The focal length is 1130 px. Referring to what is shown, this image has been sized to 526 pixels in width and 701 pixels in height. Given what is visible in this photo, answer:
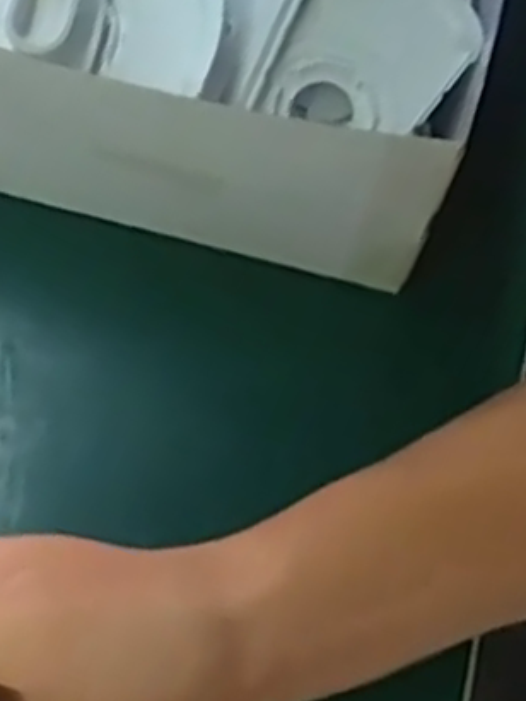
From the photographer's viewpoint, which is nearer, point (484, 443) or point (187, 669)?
point (187, 669)

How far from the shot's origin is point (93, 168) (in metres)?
0.394

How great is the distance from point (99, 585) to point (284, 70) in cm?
19.1

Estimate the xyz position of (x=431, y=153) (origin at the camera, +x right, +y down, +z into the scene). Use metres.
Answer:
(0.052, -0.061, 0.350)

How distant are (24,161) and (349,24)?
0.125 meters

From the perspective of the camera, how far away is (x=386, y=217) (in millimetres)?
386

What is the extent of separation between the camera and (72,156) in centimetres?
38.9

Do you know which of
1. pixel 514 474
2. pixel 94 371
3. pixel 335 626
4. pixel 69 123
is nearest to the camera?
pixel 335 626

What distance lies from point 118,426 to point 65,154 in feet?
0.326

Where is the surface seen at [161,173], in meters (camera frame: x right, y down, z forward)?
(-0.035, -0.061, 0.387)

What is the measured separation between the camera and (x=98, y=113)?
36.3cm

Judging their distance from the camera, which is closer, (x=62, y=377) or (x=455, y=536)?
(x=455, y=536)

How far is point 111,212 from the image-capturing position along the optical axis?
0.426 metres

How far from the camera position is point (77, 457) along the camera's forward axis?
15.55 inches

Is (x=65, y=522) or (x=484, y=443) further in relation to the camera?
(x=65, y=522)

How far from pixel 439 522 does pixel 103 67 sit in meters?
0.180

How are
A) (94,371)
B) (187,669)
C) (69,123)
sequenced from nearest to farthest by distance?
(187,669), (69,123), (94,371)

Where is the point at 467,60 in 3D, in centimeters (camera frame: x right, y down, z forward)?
(7.0, -9.9, 38.4)

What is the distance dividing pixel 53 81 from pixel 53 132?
29 mm

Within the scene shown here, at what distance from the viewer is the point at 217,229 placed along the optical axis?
16.42 inches

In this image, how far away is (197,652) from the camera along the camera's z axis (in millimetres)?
269

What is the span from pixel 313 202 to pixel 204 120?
2.07 inches

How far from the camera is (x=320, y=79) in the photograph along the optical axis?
1.247 feet
